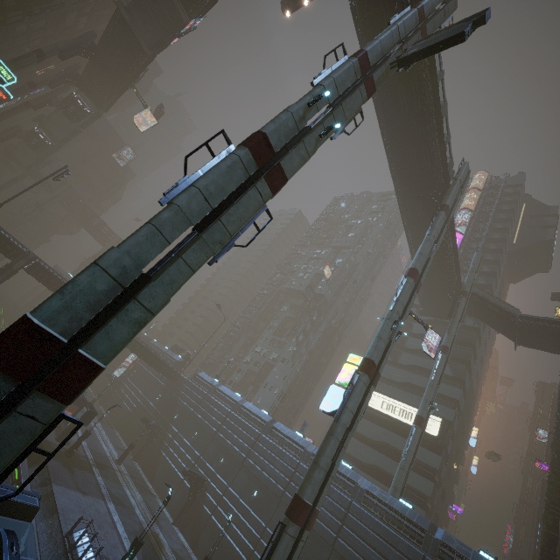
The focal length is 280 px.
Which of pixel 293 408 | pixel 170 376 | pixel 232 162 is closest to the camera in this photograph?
pixel 232 162

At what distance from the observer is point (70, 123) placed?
2205 inches

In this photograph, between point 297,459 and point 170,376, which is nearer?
point 297,459

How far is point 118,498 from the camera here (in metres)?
26.5

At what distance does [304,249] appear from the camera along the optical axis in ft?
260

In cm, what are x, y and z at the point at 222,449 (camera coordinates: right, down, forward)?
(-691, 2041, 3375)

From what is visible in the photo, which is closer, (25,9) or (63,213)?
(25,9)

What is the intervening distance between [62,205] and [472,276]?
90.7 metres

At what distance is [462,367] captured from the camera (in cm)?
4016

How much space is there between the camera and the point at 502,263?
51.9m

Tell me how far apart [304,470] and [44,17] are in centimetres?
7094

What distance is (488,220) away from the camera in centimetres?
5675

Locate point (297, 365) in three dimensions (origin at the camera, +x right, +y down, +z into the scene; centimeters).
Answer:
(339, 1695, 5562)

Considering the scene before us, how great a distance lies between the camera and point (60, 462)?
25.2m

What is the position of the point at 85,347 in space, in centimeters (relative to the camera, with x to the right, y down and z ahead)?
(-487, 170, 701)

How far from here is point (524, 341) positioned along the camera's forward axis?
35.1m

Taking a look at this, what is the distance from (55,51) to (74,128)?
74.8 ft

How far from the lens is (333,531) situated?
2352cm

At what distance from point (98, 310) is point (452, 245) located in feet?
128

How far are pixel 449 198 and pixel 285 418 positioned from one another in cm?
4719

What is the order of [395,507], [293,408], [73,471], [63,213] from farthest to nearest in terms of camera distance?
[63,213], [293,408], [73,471], [395,507]

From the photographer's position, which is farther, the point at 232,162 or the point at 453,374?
the point at 453,374

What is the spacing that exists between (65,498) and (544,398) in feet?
285
